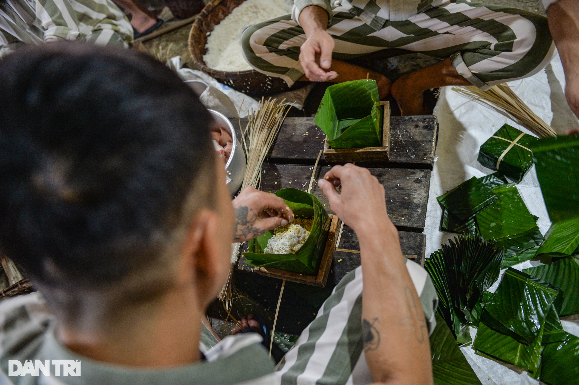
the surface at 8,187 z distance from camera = 41 cm
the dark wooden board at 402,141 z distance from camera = 95 cm
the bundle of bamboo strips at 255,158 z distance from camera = 104 cm
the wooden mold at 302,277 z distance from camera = 82 cm
